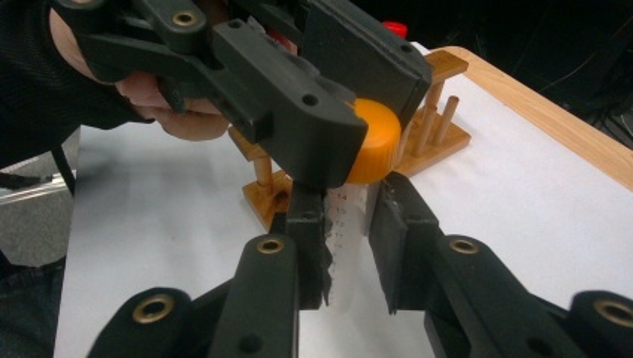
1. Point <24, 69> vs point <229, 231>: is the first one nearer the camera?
Yes.
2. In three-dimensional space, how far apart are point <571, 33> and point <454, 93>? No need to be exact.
1107 mm.
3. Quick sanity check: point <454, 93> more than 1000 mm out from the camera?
No.
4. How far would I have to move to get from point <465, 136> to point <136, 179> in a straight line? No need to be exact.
343 mm.
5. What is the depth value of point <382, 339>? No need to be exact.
221 mm.
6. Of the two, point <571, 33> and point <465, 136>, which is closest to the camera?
Point <465, 136>.
